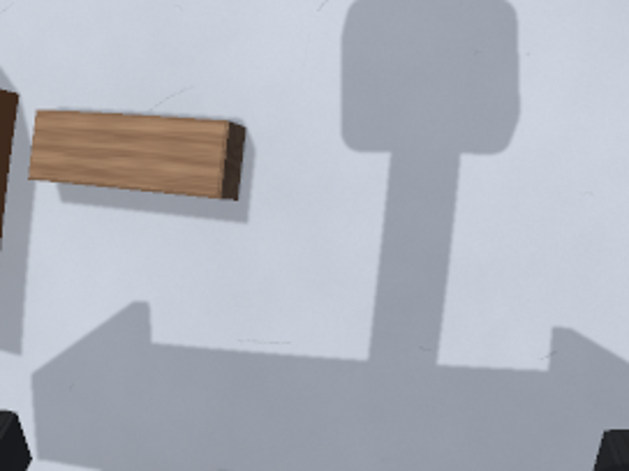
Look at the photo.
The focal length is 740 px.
Prompt: What's the z-distance of the block @ <139, 153> from the camera?
Response: 0.170 meters

Prompt: How far away does the surface at <183, 229> sit from the point where this was shot?
Response: 0.183 meters

Prompt: Work out how far the surface at <412, 24> is from the camera's viewpoint.
Response: 0.169 meters

Prompt: So how far away from us is the surface at <579, 49> in this picture?
Response: 0.160 meters

